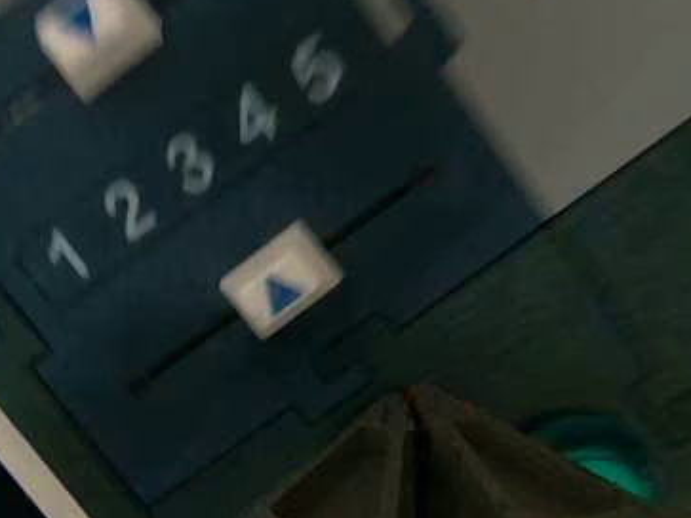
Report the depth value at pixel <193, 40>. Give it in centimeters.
15.6 centimeters.
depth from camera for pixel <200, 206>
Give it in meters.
0.159 meters.
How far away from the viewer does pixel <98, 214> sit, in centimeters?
15.8 centimeters.
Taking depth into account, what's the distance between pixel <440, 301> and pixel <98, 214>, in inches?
2.7 inches.
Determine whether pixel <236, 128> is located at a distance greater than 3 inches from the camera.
Yes.
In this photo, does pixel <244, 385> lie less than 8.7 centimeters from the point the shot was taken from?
No.
